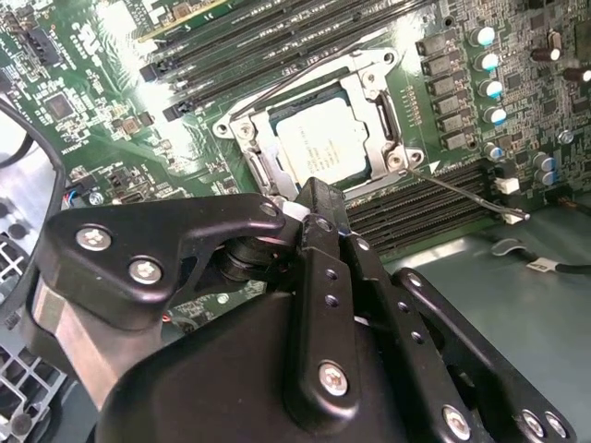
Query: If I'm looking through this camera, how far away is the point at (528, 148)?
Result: Looks like 21.1 cm.
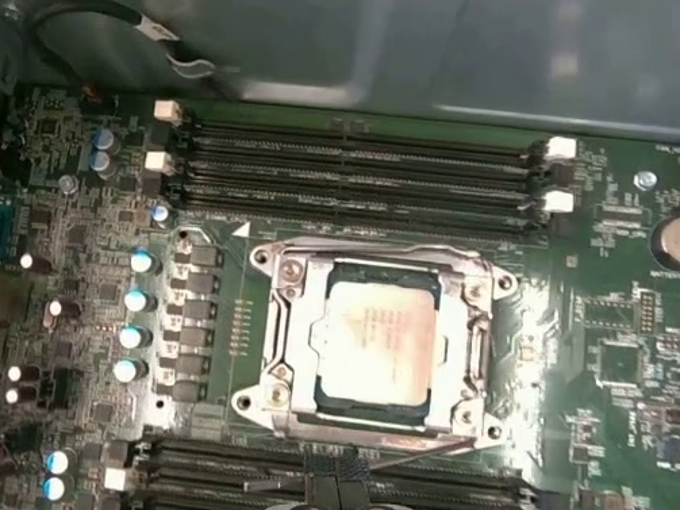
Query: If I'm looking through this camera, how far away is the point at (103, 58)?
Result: Looks like 19.7 cm.
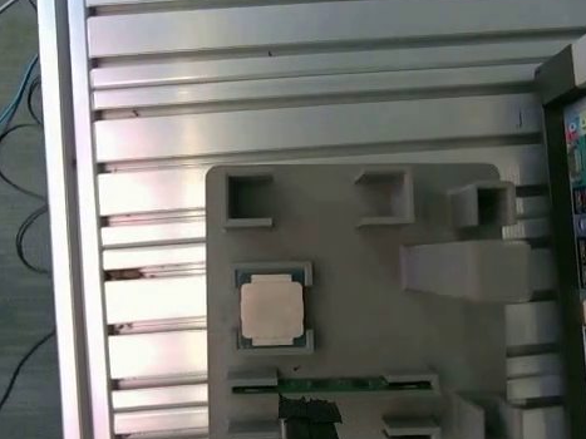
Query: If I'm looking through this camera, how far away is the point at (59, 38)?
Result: Looks like 36.6 cm.
